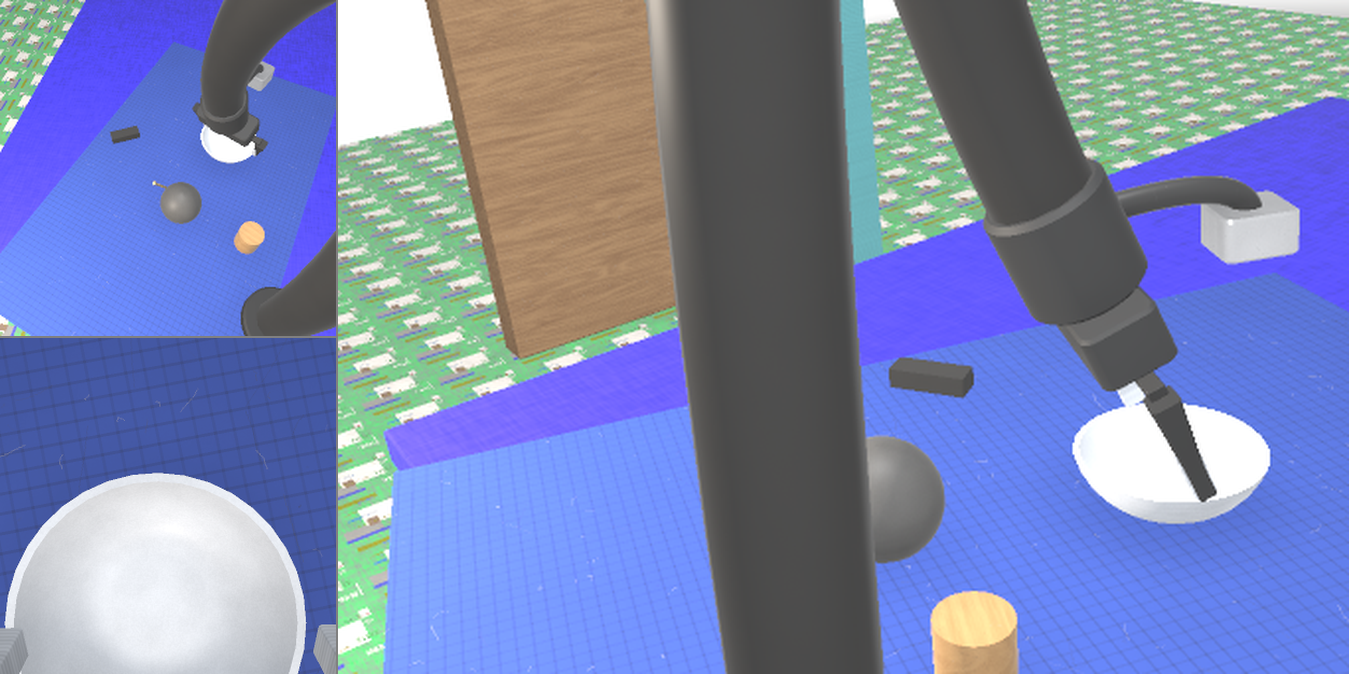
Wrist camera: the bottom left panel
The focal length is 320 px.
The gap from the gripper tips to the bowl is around 3.5 cm.
